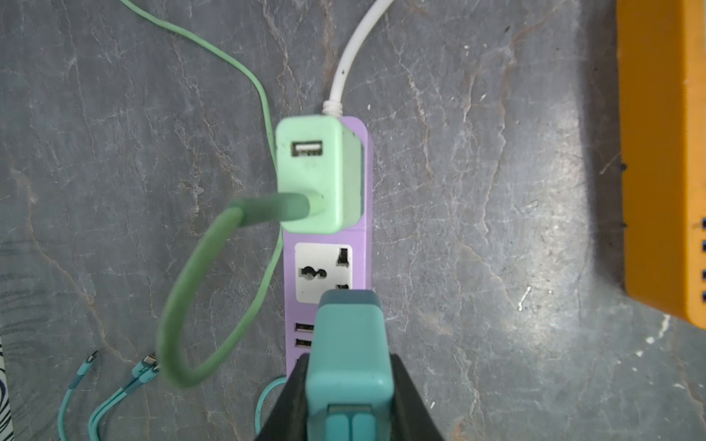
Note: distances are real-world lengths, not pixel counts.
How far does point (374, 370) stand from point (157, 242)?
8.08 inches

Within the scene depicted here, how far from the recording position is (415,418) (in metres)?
0.062

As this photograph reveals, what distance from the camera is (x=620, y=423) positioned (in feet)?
0.494

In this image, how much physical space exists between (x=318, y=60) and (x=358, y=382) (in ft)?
0.543

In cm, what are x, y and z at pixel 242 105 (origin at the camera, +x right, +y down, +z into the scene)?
(-7.5, -7.6, 16.9)

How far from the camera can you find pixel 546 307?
15.0 centimetres

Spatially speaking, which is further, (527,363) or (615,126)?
(527,363)

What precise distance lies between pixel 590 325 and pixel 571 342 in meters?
0.014

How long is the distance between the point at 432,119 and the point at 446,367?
0.151m

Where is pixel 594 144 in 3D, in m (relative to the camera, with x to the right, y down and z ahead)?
(0.134, -0.041, 0.136)

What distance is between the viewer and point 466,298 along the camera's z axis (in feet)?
0.519

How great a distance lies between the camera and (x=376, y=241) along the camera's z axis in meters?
0.164

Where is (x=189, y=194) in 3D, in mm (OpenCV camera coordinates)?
(-121, -21, 185)

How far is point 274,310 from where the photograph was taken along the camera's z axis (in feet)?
0.605

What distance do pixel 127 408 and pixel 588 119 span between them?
40.5 centimetres

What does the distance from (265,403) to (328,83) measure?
0.228m

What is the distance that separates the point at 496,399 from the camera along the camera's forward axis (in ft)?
0.534

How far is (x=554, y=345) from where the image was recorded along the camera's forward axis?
152mm

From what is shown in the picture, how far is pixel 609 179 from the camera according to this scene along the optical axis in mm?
136

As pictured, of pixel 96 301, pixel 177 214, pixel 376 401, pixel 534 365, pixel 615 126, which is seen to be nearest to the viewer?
pixel 376 401

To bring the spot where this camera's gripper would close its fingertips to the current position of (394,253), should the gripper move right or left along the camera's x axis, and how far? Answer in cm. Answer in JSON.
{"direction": "right", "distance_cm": 3.0}

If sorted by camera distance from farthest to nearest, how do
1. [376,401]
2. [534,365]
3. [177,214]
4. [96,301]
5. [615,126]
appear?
[96,301]
[177,214]
[534,365]
[615,126]
[376,401]

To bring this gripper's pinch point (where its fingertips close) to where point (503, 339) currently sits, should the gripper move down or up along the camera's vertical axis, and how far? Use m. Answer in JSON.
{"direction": "down", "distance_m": 0.018}

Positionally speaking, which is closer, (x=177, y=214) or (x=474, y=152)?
(x=474, y=152)

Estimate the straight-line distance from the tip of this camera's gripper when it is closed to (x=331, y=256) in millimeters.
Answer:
57

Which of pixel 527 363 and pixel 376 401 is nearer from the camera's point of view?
pixel 376 401

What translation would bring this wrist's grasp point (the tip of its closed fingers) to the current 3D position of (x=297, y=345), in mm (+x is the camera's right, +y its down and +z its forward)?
(-32, 19, 58)
